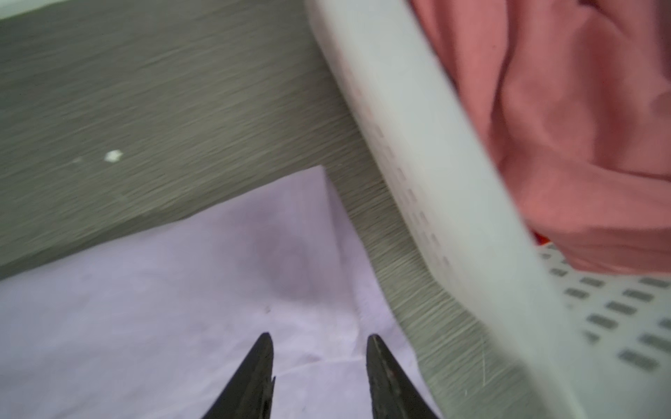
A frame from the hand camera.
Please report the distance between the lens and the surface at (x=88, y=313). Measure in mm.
Roughly 129 millimeters.

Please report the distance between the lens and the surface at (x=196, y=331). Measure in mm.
Roughly 134 millimeters.

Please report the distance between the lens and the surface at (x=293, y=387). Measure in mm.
Roughly 135 millimeters.

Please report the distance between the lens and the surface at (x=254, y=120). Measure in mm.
Roughly 155 millimeters.

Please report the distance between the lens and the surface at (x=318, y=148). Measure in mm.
Roughly 156 millimeters.

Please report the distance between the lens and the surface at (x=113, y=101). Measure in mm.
Roughly 149 millimeters.

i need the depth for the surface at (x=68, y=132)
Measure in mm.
Roughly 143 millimeters.

